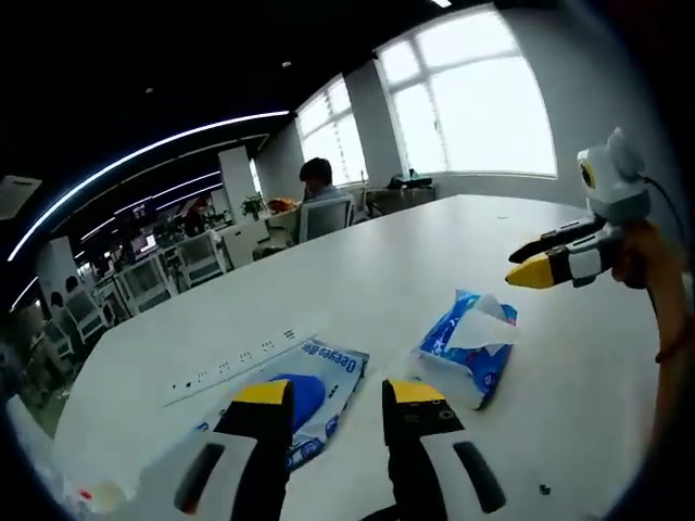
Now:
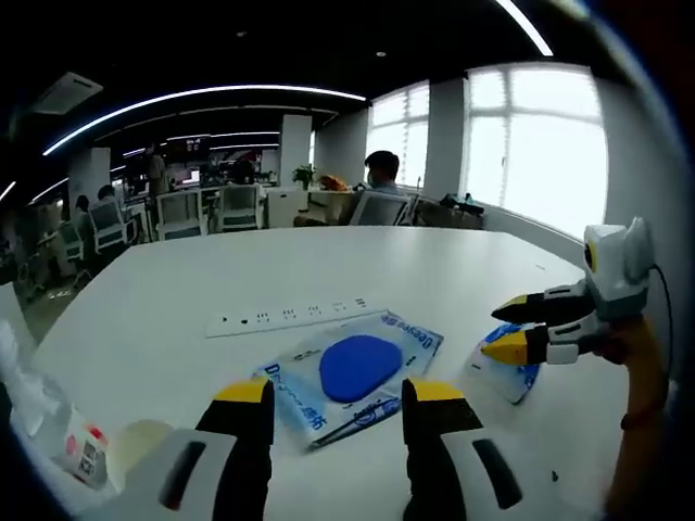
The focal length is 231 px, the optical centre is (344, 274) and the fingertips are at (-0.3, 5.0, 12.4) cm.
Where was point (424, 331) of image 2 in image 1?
[345, 353]
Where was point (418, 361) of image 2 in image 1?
[341, 390]
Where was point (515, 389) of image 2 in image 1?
[471, 394]
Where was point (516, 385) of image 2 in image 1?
[470, 390]
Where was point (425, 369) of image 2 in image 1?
[348, 399]
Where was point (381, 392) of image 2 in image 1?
[301, 434]
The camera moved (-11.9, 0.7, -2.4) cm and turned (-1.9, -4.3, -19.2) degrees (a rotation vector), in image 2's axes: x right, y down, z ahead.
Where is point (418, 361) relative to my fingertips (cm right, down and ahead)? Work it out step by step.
In image 1: (341, 390)
Lens distortion: too large to triangulate
Depth by eye ≈ 26.2 cm
Right of the camera ≈ 9.2 cm
Down from the camera ≈ 10.9 cm
From the fingertips = (right, down, depth) − fingertips = (9.2, 10.9, 26.2) − (-0.3, 5.0, 12.4) = (9.5, 5.9, 13.8) cm
Between the fingers? no
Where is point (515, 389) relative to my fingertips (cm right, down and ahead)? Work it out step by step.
In image 1: (471, 394)
Lens distortion: too large to triangulate
Depth by eye ≈ 20.0 cm
Right of the camera ≈ 21.2 cm
Down from the camera ≈ 14.3 cm
From the fingertips = (right, down, depth) − fingertips = (21.2, 14.3, 20.0) − (-0.3, 5.0, 12.4) = (21.5, 9.3, 7.6) cm
Between the fingers? no
